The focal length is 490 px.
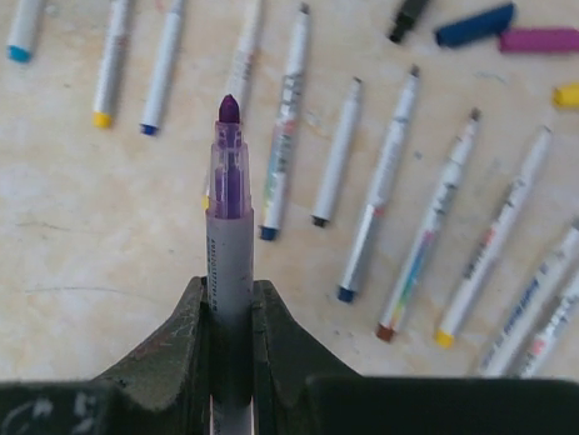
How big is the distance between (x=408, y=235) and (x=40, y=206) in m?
0.216

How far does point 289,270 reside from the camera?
279mm

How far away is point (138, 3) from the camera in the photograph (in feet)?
0.931

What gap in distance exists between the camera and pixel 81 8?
0.285 meters

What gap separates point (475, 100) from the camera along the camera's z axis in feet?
0.915

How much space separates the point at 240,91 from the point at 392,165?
93mm

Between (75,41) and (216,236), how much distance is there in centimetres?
23.5

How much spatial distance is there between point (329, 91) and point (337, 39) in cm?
3.0

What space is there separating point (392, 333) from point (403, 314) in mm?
12

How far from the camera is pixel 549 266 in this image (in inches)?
10.58

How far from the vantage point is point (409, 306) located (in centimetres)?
27.6

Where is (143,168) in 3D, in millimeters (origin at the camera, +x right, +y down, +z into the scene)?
(-86, -29, 282)

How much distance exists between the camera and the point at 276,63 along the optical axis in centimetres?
28.1

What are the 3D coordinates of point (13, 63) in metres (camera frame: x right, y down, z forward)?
(-0.169, -0.094, 0.285)

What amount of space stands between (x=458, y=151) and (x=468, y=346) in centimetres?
10.7

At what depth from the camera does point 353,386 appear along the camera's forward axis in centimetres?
3.8

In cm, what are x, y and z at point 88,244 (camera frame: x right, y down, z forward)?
(-11.9, 1.6, 28.2)

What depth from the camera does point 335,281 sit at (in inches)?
10.96
